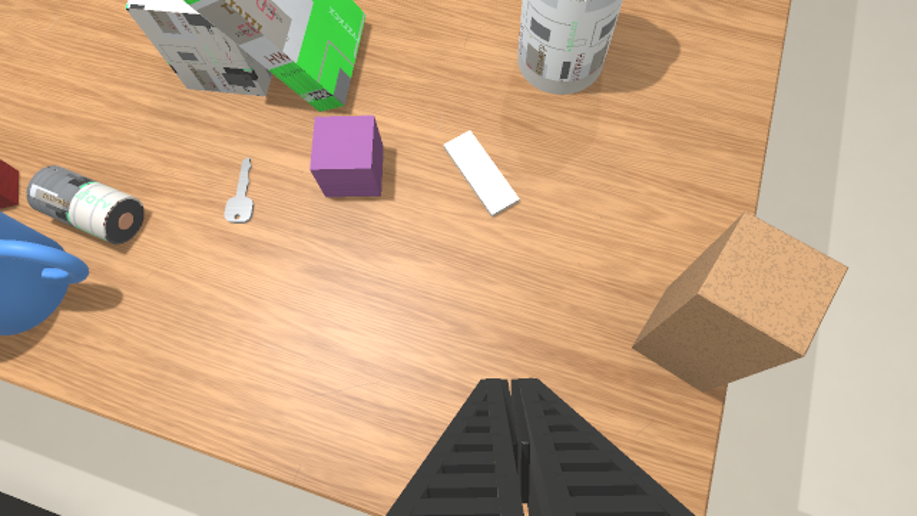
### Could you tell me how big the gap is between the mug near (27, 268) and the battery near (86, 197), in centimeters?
1.1

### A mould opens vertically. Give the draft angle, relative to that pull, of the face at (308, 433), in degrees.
90

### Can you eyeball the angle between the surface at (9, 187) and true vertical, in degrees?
0

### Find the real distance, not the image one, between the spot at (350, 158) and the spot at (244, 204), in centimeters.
8.7

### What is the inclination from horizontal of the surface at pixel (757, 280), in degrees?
0

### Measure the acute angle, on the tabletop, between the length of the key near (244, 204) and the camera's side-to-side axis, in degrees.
88

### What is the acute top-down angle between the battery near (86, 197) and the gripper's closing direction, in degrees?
24

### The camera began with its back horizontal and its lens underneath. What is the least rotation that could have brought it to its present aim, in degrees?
20

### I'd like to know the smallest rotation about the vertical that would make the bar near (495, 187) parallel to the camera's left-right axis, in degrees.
59

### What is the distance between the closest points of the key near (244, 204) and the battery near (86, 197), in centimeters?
5.3

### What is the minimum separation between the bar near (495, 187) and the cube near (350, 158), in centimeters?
4.2

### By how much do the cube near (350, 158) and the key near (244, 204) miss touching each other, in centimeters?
4.9

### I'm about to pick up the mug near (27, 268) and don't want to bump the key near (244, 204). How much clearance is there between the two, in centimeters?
8.4

